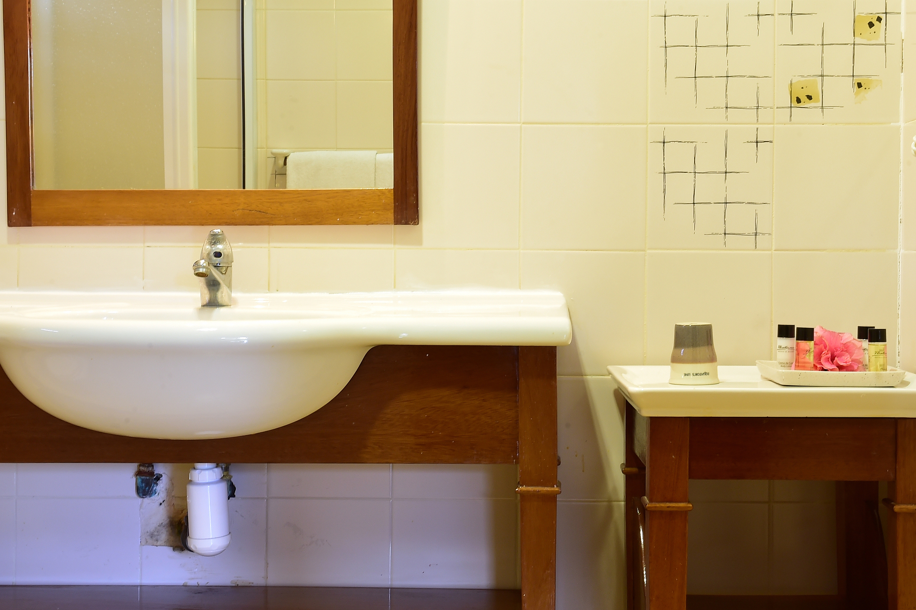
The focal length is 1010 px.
Give the true size of the white ceramic tray at (x=829, y=378) along its longest axis. A rough figure will do.
~0.2 m

0.03 m: is the white drain pipe wider than that? Return a boolean.
true

nearer the camera? the white ceramic tray at (x=829, y=378) or the white ceramic sink basin
the white ceramic sink basin

